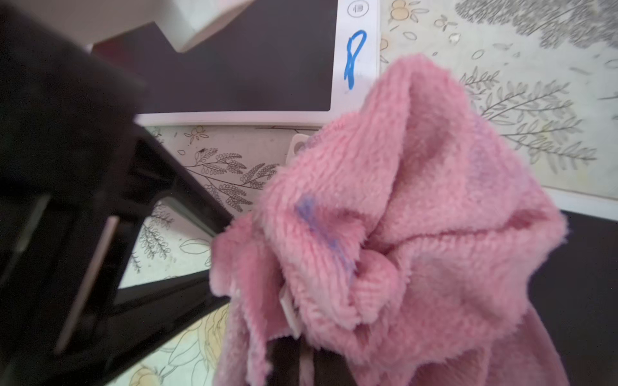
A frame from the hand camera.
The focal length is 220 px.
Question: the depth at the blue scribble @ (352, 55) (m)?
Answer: Approximately 0.147m.

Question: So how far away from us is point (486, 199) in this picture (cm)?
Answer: Approximately 6.5cm.

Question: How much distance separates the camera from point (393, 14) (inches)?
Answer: Approximately 6.0in.

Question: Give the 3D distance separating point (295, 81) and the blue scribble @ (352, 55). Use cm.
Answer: Approximately 4.2cm.

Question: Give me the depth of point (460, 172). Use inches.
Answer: Approximately 2.5in.

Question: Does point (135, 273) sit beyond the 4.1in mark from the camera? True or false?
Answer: True.

